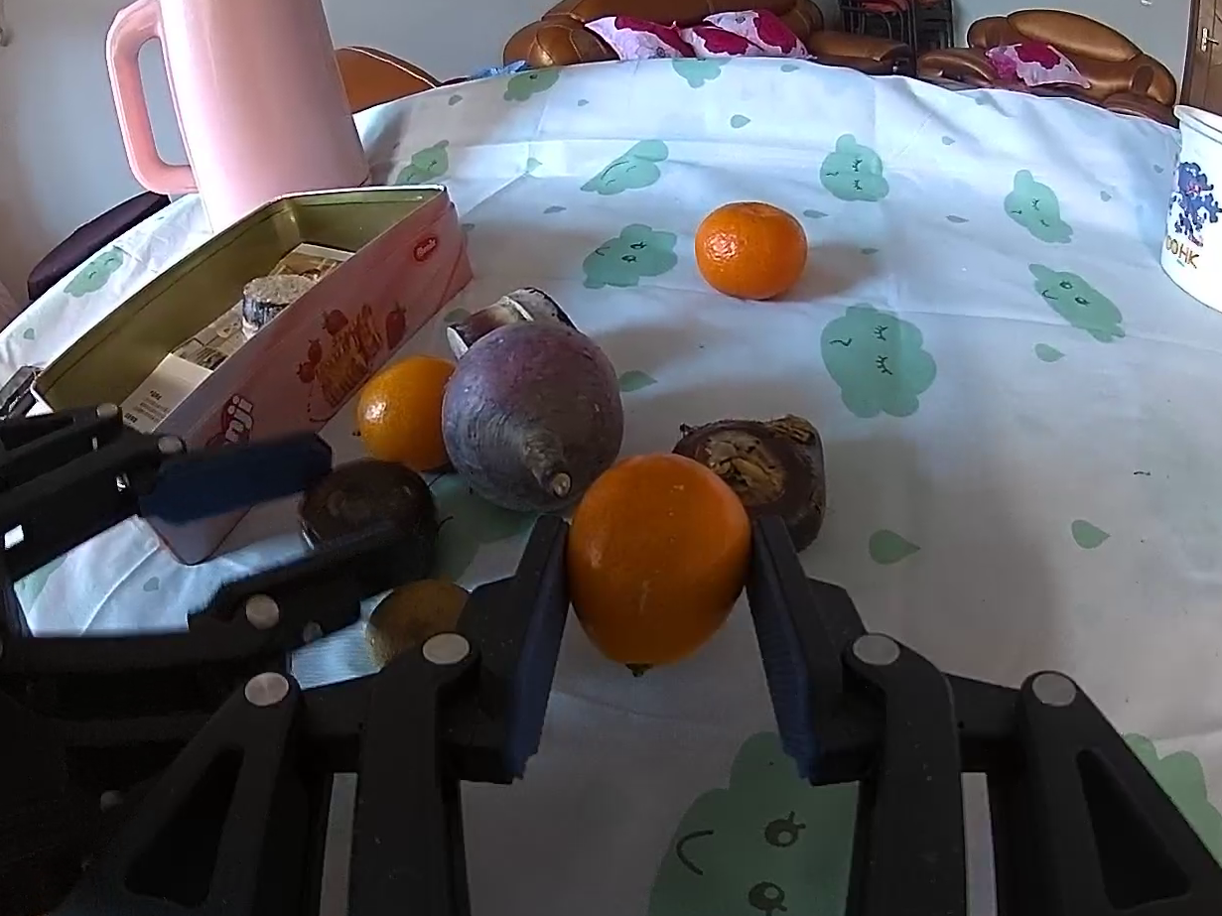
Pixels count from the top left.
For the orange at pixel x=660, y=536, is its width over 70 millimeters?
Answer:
no
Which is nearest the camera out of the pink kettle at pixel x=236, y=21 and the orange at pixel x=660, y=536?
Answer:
The nearer one is the orange.
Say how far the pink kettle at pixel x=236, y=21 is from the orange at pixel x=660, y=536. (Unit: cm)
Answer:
Looks like 42 centimeters.
